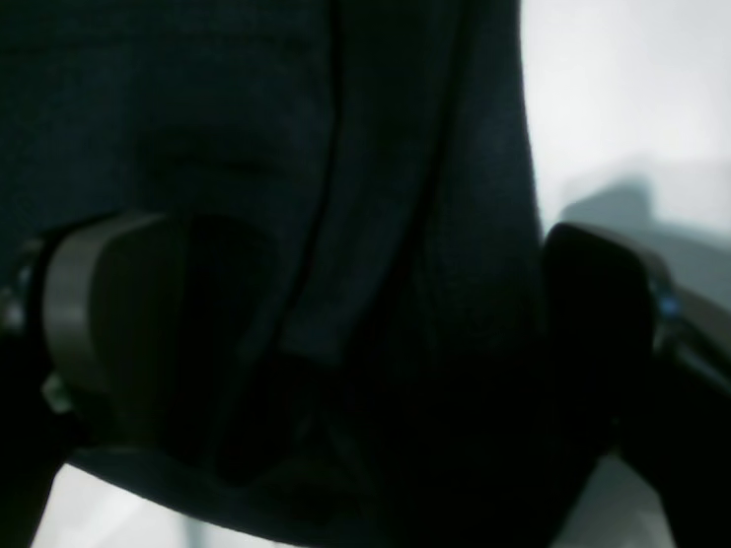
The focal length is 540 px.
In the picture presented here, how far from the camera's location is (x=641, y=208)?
103 millimetres

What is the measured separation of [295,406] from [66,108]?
7.9 centimetres

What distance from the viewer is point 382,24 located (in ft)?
0.292

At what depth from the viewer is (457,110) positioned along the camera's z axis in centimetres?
9.0

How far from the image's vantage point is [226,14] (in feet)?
0.318

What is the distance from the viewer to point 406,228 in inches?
3.72

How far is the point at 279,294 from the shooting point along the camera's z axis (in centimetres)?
10.5

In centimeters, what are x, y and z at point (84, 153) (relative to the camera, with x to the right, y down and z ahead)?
(-6.0, -2.6, 11.6)

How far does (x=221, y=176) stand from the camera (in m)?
0.106

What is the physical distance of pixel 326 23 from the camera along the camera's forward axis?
0.091 meters

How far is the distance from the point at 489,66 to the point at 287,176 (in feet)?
0.135

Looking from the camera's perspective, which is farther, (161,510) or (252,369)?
(161,510)

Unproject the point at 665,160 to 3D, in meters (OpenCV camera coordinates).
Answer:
(0.054, -0.020, 0.099)

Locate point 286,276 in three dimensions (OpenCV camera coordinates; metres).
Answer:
(-0.015, 0.001, 0.104)

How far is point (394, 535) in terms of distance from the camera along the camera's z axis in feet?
0.362

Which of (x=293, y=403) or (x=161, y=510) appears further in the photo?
(x=161, y=510)

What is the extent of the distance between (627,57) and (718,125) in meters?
0.019

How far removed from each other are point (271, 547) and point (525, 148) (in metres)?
0.154

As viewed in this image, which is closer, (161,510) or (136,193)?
(136,193)

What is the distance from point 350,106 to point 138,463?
0.430 feet

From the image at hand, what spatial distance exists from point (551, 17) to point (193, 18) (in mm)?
64
